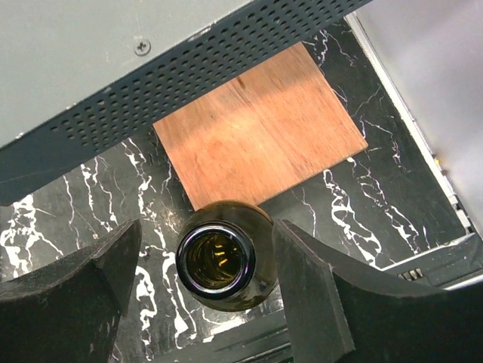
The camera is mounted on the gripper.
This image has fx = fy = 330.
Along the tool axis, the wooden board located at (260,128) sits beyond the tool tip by 9.2in.
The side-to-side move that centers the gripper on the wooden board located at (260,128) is 2.9in to the right.
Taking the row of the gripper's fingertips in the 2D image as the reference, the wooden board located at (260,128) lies above it.
